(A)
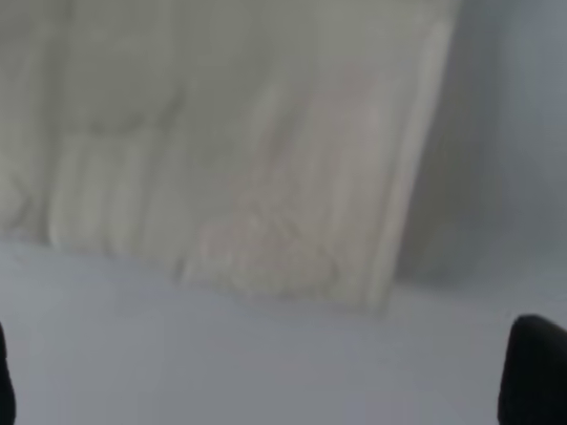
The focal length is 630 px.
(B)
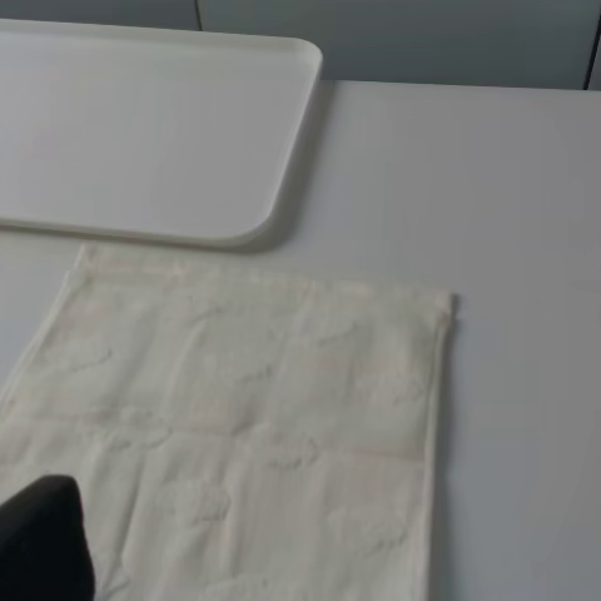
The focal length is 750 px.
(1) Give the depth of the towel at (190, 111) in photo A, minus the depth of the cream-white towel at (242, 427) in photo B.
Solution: -0.241 meters
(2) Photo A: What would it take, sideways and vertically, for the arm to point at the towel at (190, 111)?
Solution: 0.016 meters left, 0.021 meters up
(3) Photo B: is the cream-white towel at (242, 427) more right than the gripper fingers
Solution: no
